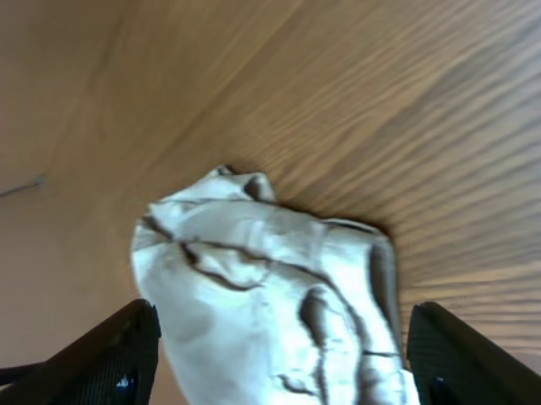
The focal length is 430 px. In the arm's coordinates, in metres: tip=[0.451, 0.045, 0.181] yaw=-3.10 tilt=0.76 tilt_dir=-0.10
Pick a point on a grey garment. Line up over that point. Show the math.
Grey garment: pixel (267, 281)
Where the gripper would land: (527, 150)
Gap right in the picture ≈ -0.140 m
Gap up in the picture ≈ -0.116 m
Picture right, in the arm's axes = (cos(yaw), sin(yaw)) = (cos(-3.10), sin(-3.10)) = (-0.999, -0.042)
Picture up, in the arm's axes = (-sin(yaw), cos(yaw)) = (0.042, -0.999)
Move = gap right × picture right + gap up × picture up = -0.140 × (-0.999, -0.042) + (-0.116) × (0.042, -0.999) = (0.135, 0.122) m
New position = tip + move = (0.451, 0.045) + (0.135, 0.122) = (0.586, 0.167) m
Length of the move = √(0.135² + 0.122²) = 0.182 m
Lined up to begin with (within 0.02 m)? 0.182 ≥ 0.02, so no
